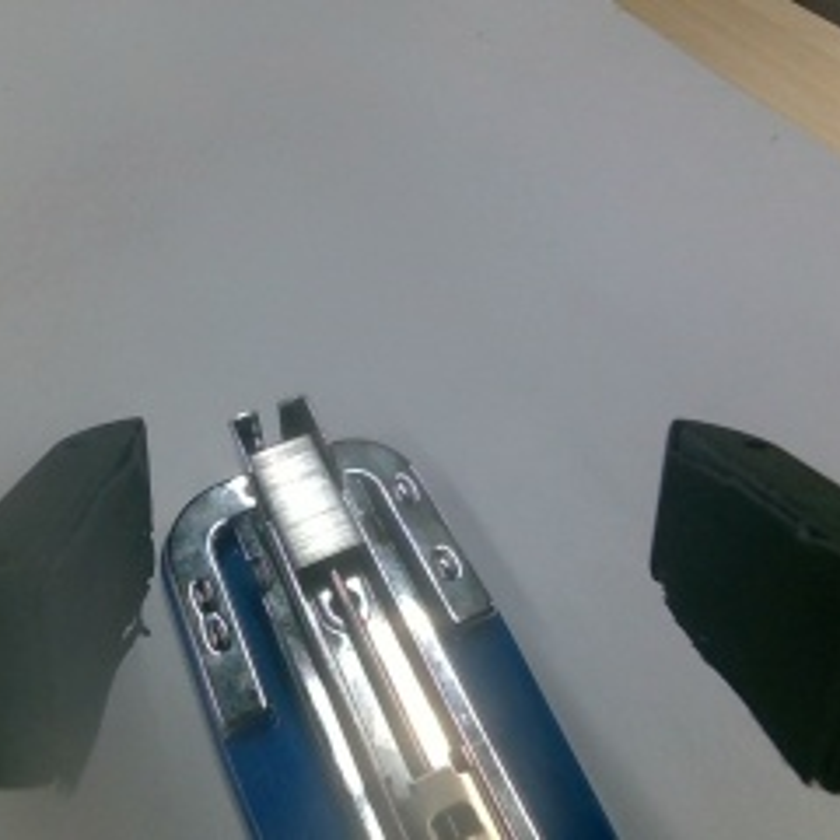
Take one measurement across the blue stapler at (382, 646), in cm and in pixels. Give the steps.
True size ≈ 5.4 cm
Edges: (213, 735), (487, 593)
Apparent size = √((487 - 213)² + (735 - 593)²) = 309 px
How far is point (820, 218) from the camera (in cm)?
21.6
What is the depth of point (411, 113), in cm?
25.6
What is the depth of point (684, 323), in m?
0.196
